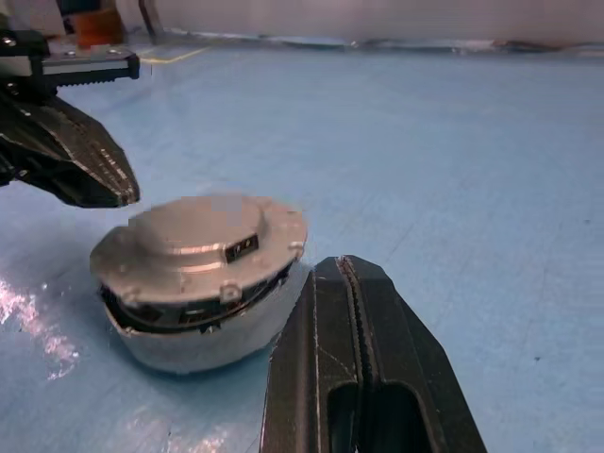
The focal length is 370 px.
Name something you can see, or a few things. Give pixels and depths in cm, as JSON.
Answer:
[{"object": "housing", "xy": [203, 335], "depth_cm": 14.6}, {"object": "lid", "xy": [198, 242], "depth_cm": 15.4}]

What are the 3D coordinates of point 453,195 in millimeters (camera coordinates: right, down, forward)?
(107, -21, 253)

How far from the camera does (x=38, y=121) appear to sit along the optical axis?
141 mm

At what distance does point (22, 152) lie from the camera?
137 mm

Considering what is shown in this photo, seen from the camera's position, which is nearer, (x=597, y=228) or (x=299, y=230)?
(x=299, y=230)

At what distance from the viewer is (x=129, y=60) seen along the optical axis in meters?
0.19

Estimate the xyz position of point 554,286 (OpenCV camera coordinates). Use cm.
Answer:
(12.9, 3.0, 18.5)

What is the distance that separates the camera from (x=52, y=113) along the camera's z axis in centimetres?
14.8

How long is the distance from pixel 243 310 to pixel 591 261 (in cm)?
18.2

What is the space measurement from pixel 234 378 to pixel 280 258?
0.06 m

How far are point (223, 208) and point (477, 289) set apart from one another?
134mm

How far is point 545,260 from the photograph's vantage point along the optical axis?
197mm

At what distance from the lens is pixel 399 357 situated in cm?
6.3

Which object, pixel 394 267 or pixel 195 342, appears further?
pixel 394 267

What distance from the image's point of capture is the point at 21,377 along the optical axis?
0.588ft

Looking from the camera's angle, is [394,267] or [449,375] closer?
[449,375]

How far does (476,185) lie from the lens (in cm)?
26.0

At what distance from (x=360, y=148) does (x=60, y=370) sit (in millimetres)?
263
